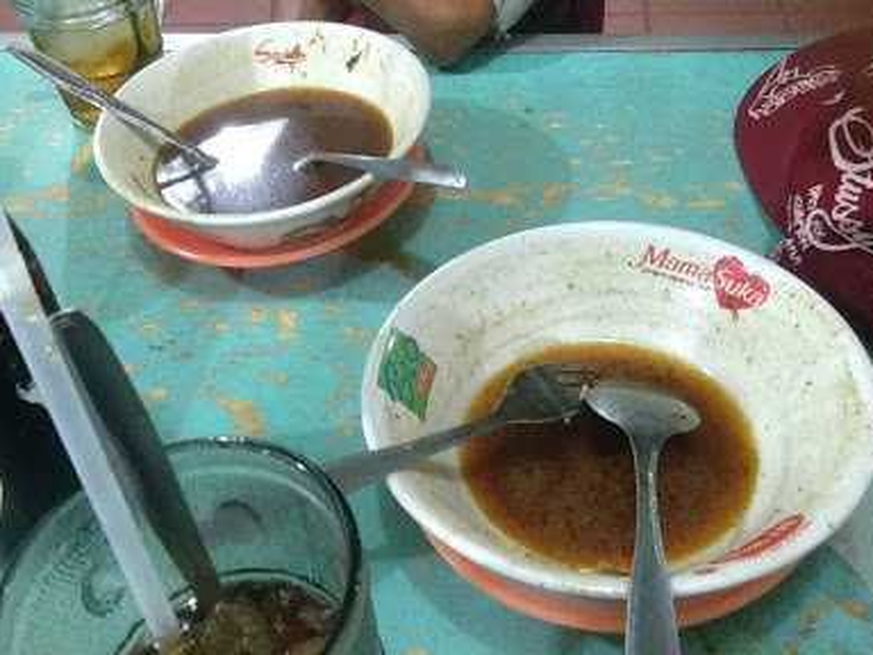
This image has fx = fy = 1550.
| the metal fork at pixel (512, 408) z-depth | 0.515 meters |
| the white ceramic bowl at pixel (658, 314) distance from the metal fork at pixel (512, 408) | 0.072 meters |
